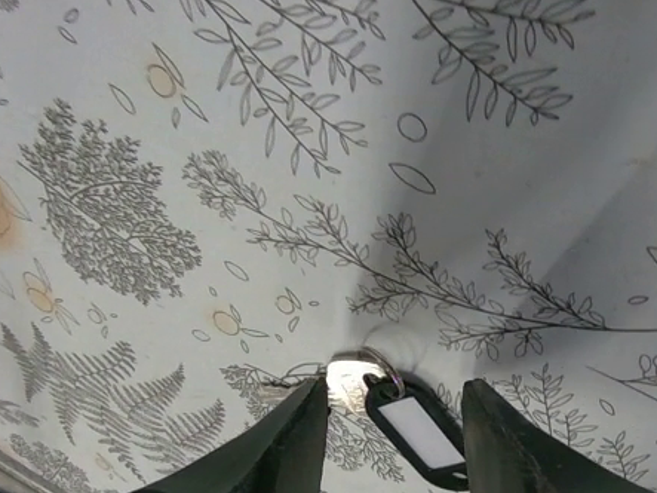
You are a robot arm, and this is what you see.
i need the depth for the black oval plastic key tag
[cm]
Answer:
It's roughly 16.9 centimetres from the lens.
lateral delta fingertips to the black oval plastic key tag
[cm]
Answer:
0.4 centimetres right, approximately.
